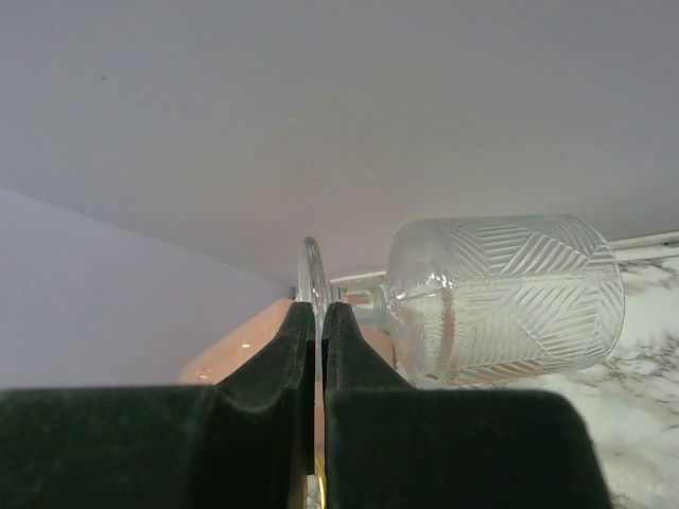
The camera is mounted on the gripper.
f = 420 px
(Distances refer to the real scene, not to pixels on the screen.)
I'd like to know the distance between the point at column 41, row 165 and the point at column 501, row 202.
About 26.0 in, straight-line.
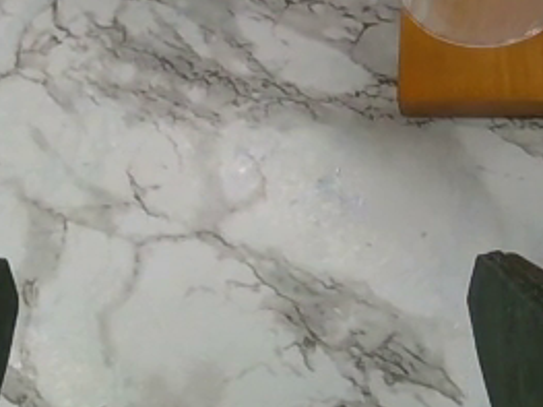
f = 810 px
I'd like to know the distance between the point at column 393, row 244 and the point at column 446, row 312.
About 1.4 in, straight-line.
